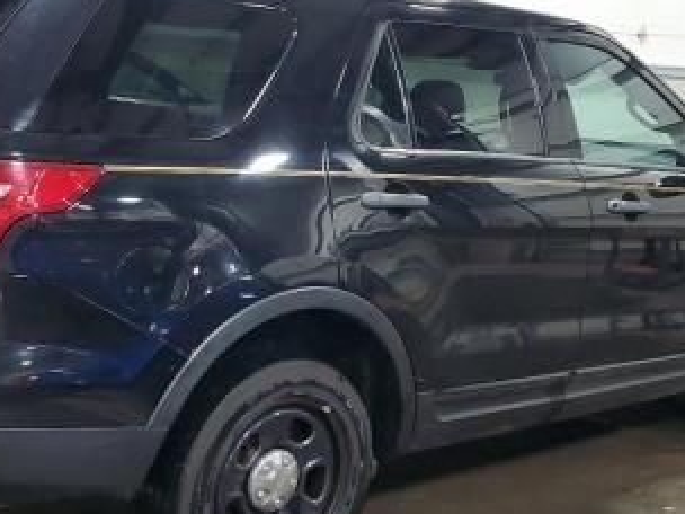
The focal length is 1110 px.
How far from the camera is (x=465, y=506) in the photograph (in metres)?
3.93

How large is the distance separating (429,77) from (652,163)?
3.69 ft

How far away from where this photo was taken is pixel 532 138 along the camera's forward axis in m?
3.62

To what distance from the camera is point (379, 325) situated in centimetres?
312

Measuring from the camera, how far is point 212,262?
2.70 meters

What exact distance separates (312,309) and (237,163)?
46 cm

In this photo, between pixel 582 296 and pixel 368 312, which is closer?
pixel 368 312

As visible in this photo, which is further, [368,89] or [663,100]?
[663,100]

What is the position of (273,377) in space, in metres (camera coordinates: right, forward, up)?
(-0.18, 2.93, -0.32)

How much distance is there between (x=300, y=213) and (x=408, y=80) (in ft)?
2.13

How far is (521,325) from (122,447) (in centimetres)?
147

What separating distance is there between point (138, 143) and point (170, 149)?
0.08 m

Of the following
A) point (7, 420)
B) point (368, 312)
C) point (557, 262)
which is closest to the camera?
point (7, 420)

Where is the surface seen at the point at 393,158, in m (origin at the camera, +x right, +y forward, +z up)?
(0.14, 3.14, 0.27)

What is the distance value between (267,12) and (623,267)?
64.1 inches

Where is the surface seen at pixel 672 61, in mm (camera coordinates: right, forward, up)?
(2712, 9419, 1604)

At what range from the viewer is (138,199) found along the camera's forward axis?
8.43 ft

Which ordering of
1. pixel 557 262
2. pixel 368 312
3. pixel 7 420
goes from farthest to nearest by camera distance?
pixel 557 262, pixel 368 312, pixel 7 420

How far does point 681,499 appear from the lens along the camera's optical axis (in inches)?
165

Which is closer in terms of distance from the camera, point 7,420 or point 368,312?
point 7,420

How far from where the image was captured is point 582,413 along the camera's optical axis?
13.1 feet

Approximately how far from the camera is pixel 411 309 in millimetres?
3208

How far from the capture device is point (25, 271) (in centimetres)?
243
